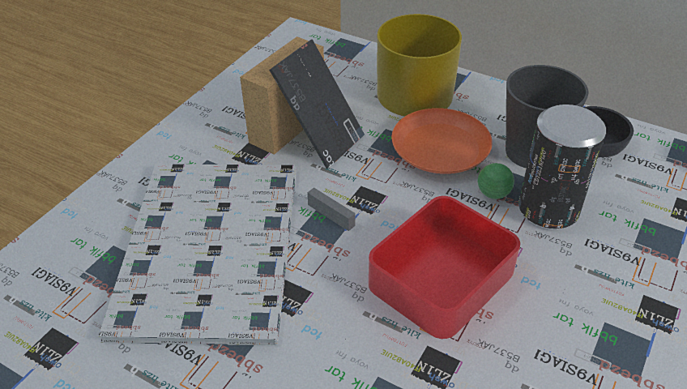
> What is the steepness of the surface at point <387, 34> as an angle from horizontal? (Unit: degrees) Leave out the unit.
90
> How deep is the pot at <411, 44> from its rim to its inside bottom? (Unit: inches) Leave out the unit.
3.4
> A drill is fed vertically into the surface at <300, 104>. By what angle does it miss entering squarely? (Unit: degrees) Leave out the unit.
55
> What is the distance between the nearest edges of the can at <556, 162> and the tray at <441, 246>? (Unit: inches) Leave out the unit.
2.3
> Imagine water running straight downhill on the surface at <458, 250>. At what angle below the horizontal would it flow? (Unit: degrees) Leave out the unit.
0
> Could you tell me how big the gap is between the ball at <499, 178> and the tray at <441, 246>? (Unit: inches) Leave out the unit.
2.1
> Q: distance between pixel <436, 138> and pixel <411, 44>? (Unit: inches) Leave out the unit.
6.1
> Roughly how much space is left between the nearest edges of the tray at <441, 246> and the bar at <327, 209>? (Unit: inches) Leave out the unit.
2.3
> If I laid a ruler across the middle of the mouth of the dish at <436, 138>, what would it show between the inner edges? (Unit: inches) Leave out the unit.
4.6
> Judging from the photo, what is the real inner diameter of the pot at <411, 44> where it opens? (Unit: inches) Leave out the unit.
3.9
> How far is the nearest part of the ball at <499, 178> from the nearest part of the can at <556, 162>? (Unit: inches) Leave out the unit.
0.4
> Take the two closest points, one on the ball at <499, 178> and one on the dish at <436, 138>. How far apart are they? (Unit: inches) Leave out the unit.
0.6
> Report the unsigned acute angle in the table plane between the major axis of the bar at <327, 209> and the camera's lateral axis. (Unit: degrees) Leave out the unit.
42
